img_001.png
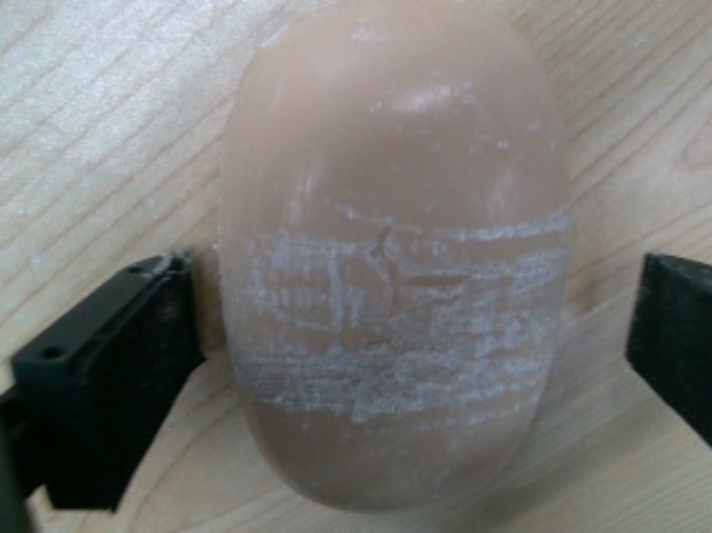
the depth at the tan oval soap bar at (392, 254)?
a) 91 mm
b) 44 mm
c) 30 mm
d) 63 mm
d
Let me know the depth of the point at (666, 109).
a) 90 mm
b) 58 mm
a
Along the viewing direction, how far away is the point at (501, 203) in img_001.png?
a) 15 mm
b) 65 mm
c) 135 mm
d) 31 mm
b
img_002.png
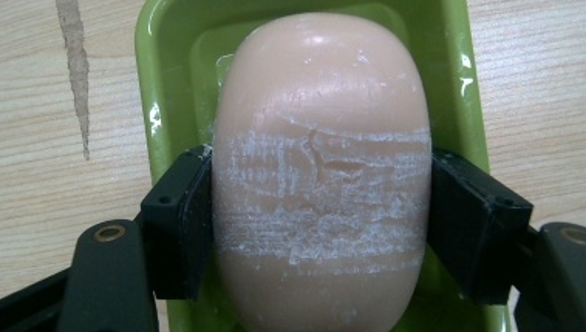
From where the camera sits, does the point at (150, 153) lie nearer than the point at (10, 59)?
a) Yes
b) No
a
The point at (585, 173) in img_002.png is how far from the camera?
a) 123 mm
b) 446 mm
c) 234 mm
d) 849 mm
a
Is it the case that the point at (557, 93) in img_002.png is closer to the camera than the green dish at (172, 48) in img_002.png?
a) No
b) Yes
a
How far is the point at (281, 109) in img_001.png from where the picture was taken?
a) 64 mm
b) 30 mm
a
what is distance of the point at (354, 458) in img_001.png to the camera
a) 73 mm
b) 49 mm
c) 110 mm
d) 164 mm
a
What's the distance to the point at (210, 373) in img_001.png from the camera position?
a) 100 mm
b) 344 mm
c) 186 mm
a
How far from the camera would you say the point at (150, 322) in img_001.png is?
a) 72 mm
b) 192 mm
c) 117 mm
a
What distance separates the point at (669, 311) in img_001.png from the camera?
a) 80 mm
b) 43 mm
a
